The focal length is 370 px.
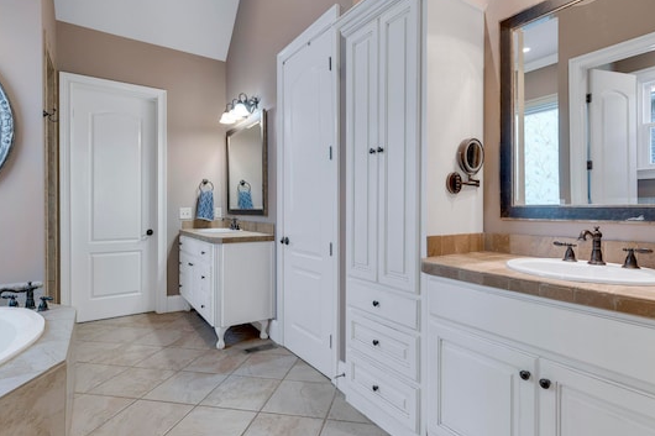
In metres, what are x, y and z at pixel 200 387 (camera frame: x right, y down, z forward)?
(-0.77, 1.04, 2.27)

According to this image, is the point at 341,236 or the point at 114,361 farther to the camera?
the point at 114,361

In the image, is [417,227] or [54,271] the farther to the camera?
[54,271]

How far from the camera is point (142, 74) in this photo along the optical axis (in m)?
3.88

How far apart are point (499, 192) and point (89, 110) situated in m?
3.75

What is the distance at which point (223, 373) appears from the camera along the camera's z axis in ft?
8.02

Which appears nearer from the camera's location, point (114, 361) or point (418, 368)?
point (418, 368)

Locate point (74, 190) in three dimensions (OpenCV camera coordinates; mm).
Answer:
(-2346, -249, 3588)

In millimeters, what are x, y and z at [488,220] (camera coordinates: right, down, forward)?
(812, 13, 1786)

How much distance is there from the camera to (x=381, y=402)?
5.78ft

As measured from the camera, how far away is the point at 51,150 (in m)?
3.36

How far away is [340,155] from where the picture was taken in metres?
2.26

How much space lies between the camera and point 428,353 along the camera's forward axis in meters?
1.48

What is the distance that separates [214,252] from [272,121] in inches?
46.7

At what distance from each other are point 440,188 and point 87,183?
3457 mm

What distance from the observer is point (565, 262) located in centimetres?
136

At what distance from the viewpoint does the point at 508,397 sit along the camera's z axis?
1.16 metres

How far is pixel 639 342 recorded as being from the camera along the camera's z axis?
848mm

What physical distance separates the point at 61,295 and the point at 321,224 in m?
2.70

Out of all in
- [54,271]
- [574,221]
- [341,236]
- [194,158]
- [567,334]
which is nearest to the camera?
[567,334]

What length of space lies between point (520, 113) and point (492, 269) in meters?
0.86

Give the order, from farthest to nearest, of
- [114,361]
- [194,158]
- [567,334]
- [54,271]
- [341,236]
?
[194,158] > [54,271] > [114,361] > [341,236] > [567,334]

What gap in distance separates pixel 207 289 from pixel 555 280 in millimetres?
2616
